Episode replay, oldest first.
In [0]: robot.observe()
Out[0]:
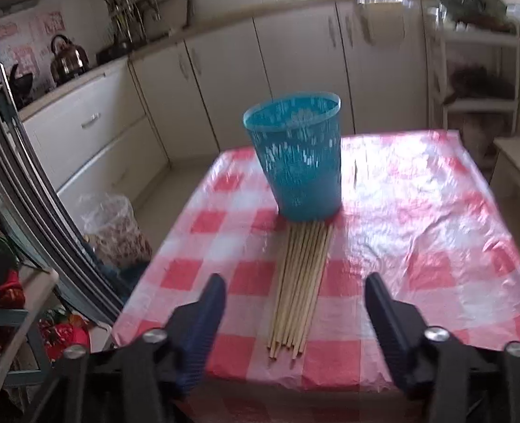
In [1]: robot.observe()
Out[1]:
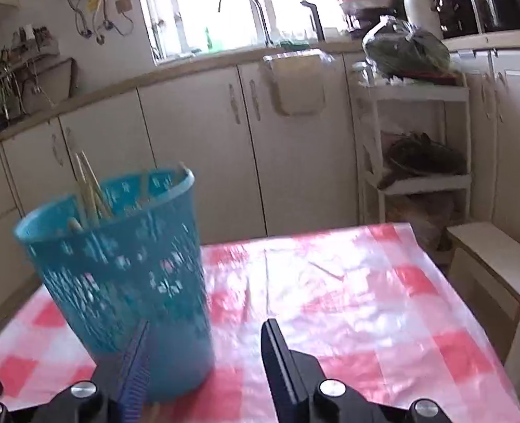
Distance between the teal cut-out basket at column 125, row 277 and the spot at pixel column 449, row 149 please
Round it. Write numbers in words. one hundred nineteen centimetres
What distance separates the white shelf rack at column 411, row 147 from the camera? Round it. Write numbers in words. one hundred four centimetres
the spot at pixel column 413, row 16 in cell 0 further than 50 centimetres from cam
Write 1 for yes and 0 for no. 1
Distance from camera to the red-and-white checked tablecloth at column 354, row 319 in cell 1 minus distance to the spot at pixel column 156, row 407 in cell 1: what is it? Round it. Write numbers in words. seven centimetres
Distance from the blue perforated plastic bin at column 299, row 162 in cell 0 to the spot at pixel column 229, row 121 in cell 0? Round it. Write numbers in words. one hundred twenty-six centimetres
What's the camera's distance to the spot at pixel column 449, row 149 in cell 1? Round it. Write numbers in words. one hundred two centimetres
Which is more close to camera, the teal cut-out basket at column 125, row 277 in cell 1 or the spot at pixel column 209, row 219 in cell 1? the teal cut-out basket at column 125, row 277 in cell 1
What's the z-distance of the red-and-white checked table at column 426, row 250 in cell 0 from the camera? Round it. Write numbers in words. thirty centimetres
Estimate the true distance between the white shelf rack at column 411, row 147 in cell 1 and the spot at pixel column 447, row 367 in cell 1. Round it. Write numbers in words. ninety-nine centimetres
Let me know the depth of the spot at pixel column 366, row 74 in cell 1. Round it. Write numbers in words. eighty-nine centimetres
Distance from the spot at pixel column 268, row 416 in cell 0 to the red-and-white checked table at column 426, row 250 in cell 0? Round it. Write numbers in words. thirty centimetres
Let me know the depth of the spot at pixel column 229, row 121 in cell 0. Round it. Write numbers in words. one hundred fifty centimetres
